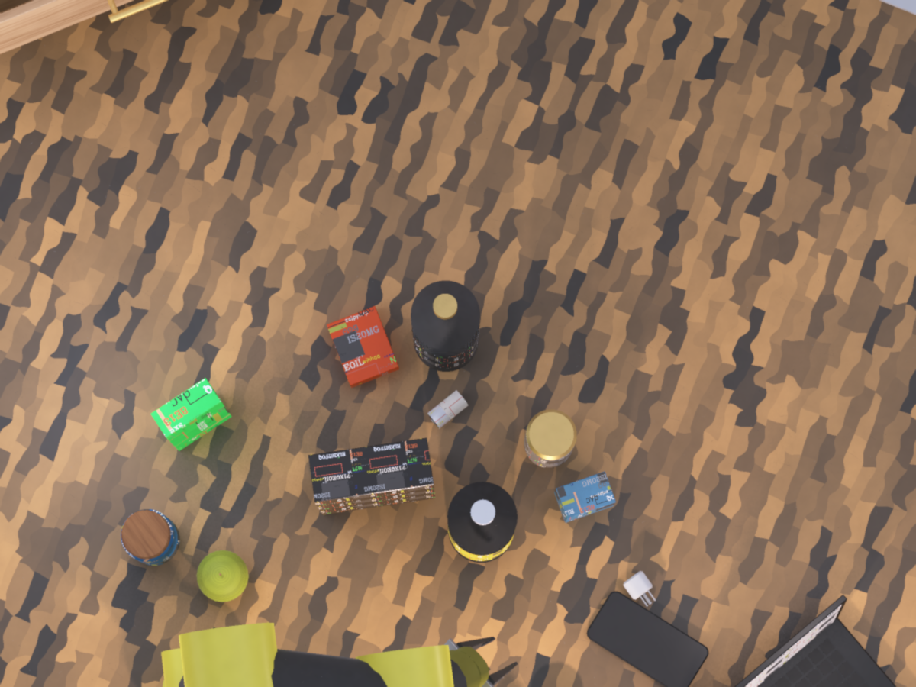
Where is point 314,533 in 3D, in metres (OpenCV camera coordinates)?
(-0.191, 0.254, 3.913)

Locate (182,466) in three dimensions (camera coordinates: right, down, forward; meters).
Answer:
(-0.368, 0.164, 3.925)

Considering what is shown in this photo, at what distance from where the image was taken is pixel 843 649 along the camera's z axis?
3.88m

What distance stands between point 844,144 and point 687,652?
0.72 meters

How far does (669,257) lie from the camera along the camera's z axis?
396.3 centimetres

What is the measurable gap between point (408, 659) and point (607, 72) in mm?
999

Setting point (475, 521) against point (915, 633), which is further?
point (915, 633)

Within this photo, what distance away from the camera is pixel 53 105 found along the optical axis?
13.094ft

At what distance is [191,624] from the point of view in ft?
12.79

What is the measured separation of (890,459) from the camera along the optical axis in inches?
154.60

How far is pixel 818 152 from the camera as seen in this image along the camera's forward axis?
3983 mm

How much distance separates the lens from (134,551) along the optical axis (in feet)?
12.45

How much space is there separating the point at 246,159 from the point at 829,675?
3.422ft

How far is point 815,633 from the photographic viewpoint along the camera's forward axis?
382.2 cm

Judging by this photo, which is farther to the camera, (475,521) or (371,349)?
(371,349)

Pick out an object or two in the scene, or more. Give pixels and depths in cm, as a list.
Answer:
- box (372, 476): 371.0 cm

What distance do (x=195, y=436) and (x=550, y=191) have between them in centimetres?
58.2
